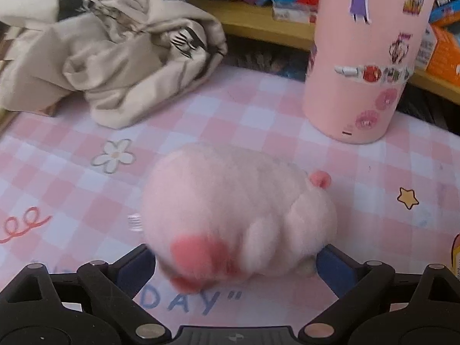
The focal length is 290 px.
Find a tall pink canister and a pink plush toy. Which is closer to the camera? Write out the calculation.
Tall pink canister: at (367, 38), depth: about 15.4 cm
Pink plush toy: at (236, 216), depth: about 11.6 cm
Depths: 11.6 < 15.4
Answer: pink plush toy
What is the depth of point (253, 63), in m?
0.304
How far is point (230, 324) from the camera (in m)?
0.152
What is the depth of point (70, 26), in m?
0.203
